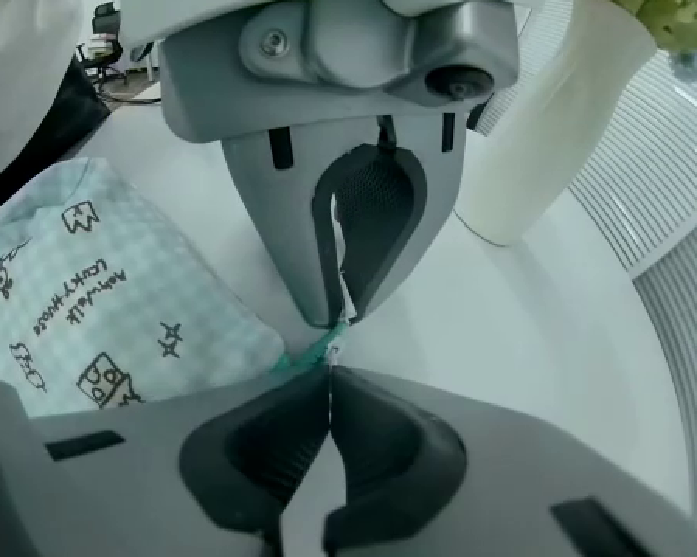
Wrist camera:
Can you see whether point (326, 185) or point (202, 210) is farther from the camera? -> Point (202, 210).
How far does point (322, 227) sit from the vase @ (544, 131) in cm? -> 19.9 cm.
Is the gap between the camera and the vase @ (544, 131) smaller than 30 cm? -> Yep.
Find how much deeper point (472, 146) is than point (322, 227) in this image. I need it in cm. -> 23.9 cm.
